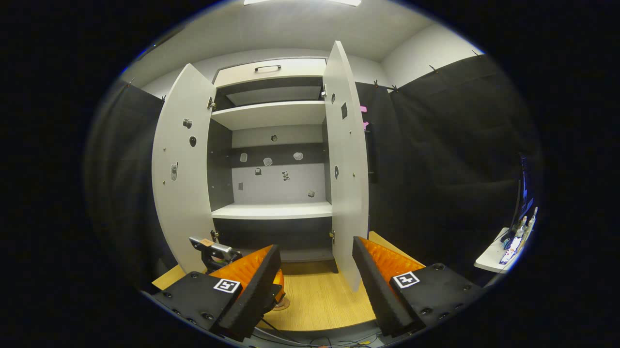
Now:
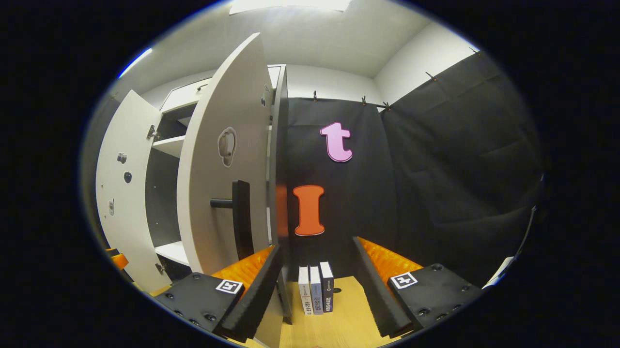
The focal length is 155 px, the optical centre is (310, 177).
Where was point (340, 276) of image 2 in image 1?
hidden
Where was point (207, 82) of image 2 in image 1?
[262, 64]
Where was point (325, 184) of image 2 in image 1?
hidden
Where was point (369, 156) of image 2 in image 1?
[382, 127]
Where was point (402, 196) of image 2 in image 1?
[409, 161]
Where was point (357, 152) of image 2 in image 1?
[372, 124]
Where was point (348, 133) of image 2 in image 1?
[365, 109]
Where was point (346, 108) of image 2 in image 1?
[362, 89]
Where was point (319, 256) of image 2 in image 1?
hidden
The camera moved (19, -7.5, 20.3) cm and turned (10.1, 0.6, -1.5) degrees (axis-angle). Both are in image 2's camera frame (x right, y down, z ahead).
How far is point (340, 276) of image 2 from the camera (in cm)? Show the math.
In image 1: hidden, so can't triangulate
Depth ≈ 77.7 cm
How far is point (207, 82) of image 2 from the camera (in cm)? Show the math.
In image 1: (262, 64)
Lens distortion: too large to triangulate
Depth ≈ 38.4 cm
